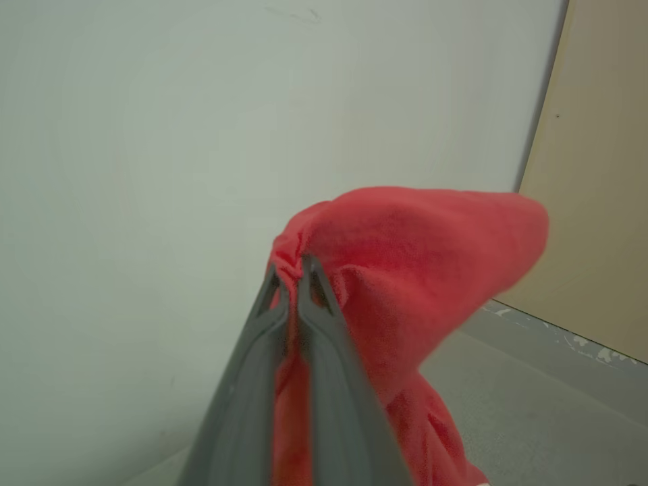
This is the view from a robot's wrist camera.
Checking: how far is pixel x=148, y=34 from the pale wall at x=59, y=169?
about 0.178 m
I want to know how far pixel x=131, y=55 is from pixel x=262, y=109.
about 0.179 m
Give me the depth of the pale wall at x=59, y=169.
about 0.314 m
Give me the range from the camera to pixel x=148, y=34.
about 0.344 m
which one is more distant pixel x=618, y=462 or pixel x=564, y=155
pixel x=564, y=155
